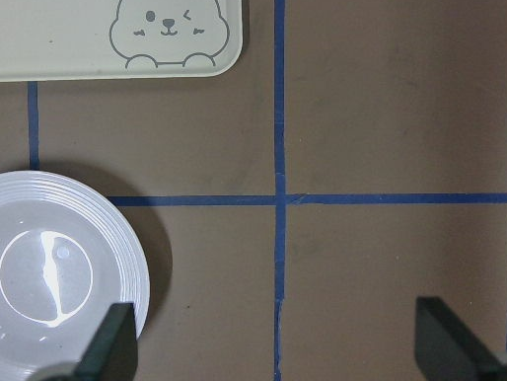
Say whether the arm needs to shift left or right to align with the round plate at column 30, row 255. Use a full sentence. The lateral correction needed for the round plate at column 30, row 255 is to the left.
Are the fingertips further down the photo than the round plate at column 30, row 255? Yes.
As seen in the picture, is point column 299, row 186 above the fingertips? Yes.
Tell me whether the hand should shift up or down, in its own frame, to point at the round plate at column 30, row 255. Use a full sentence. To aim directly at the round plate at column 30, row 255, the end effector must shift, in its own frame, down.
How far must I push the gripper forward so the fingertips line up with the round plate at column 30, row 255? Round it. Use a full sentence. In the gripper's forward direction, the gap from the tips to the round plate at column 30, row 255 measures 0.29 metres.
